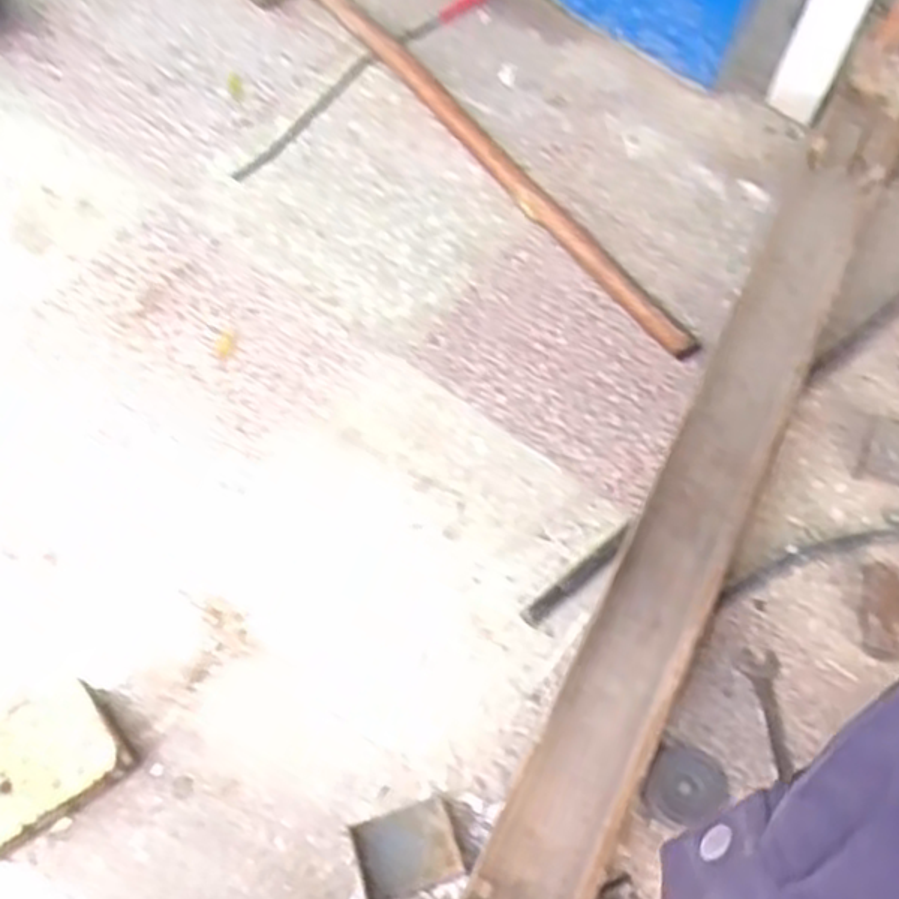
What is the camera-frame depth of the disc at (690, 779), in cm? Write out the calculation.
Edge pixels: (640, 792), (729, 792)
True span across the view ≈ 9.6 cm
Apparent span = 729 - 640 = 89 px
Focal length ≈ 1090 px
Distance from the camera = focal length · true span / apparent span = 1090 · 9.6 / 89 = 117.6 cm
